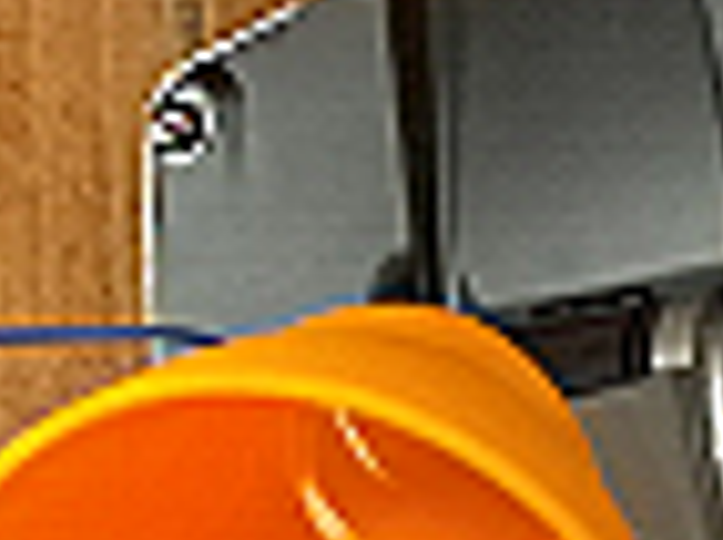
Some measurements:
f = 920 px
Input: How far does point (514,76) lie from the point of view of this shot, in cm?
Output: 53.8 cm.
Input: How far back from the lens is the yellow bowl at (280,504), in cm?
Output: 18.9 cm.
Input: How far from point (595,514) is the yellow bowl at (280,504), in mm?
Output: 88 mm.
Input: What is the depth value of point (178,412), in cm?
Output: 14.8 cm.
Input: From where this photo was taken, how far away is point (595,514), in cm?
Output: 11.6 cm.
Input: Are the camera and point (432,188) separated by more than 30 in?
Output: Nope.
